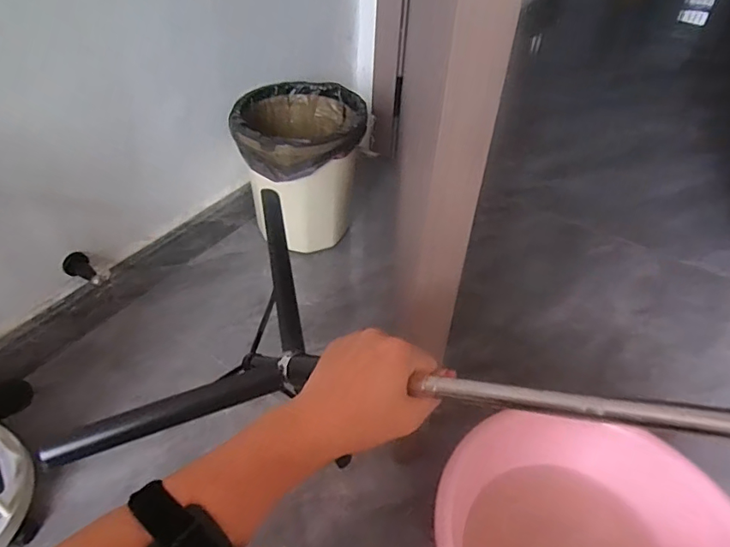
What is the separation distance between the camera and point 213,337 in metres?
0.99

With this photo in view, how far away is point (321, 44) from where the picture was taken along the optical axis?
4.171 ft

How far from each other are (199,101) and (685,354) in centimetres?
108.0

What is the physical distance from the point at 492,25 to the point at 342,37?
105.0 cm

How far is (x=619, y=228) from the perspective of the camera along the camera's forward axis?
1282mm

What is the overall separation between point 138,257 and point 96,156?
0.21 meters

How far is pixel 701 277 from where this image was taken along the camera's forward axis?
1.18m

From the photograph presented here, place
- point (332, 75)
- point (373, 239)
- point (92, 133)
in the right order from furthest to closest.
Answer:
1. point (373, 239)
2. point (332, 75)
3. point (92, 133)

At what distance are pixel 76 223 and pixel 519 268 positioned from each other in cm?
88.4

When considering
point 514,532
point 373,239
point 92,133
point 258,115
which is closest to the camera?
point 514,532

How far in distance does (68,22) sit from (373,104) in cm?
86.2

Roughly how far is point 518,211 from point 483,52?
955 millimetres

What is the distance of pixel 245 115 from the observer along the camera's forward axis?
1092mm

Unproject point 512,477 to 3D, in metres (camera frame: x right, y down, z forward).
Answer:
(0.206, 0.284, 0.728)

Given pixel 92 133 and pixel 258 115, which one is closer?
pixel 92 133

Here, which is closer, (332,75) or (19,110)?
(19,110)

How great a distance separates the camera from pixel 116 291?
96.7 cm

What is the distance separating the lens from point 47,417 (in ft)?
2.65

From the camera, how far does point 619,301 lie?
44.12 inches

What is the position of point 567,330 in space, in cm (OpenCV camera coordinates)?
(40.8, 11.5, 104.3)

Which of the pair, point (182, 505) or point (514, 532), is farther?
point (514, 532)

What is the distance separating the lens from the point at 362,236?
1.61 m

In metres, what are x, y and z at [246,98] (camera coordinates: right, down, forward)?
(-0.255, -0.378, 1.082)
